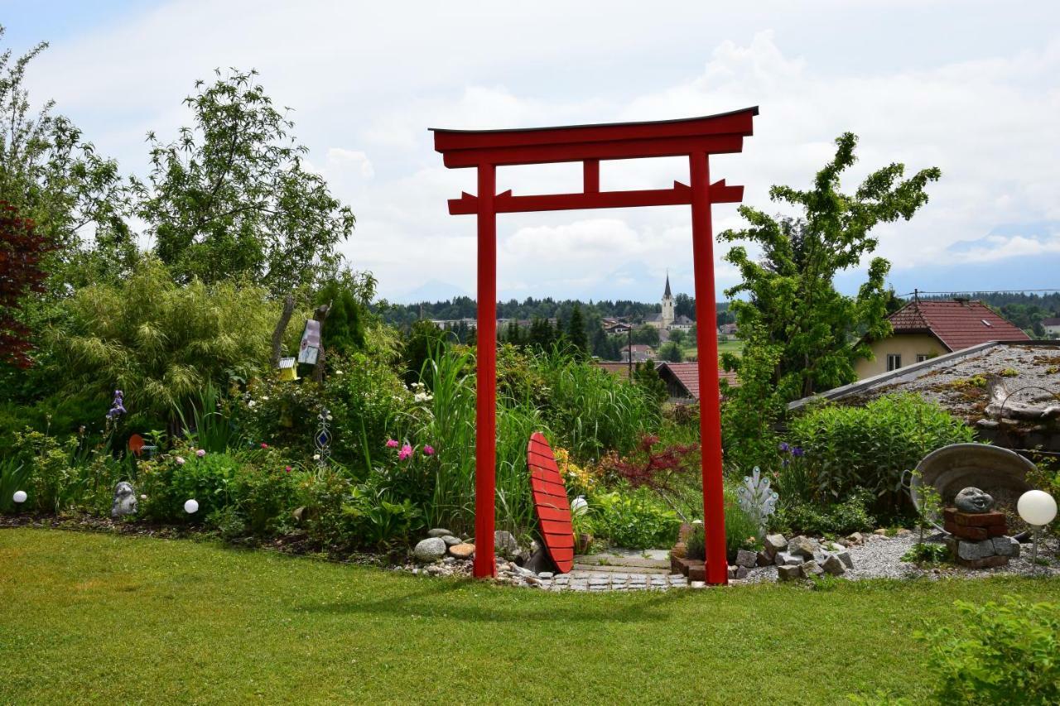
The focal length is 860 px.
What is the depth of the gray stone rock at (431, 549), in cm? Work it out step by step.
Edges: (412, 550), (446, 550)
Physical span: about 25.2 cm
Span in the image = 446 - 412 = 34 px
Depth = focal length * physical span / span in the image = 860 * 25.2 / 34 = 637.4 cm
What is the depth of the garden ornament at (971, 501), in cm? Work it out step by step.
Edges: (953, 500), (993, 500)
Physical span: about 28.0 cm
Span in the image = 993 - 953 = 40 px
Depth = focal length * physical span / span in the image = 860 * 28.0 / 40 = 602.0 cm
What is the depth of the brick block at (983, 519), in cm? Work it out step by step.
Edges: (954, 519), (1006, 519)
Physical span: about 36.2 cm
Span in the image = 1006 - 954 = 52 px
Depth = focal length * physical span / span in the image = 860 * 36.2 / 52 = 598.7 cm
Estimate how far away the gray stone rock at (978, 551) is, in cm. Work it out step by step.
Edges: (956, 551), (994, 550)
Physical span: about 26.3 cm
Span in the image = sqrt((994 - 956)^2 + (551 - 550)^2) = 38 px
Depth = focal length * physical span / span in the image = 860 * 26.3 / 38 = 595.2 cm
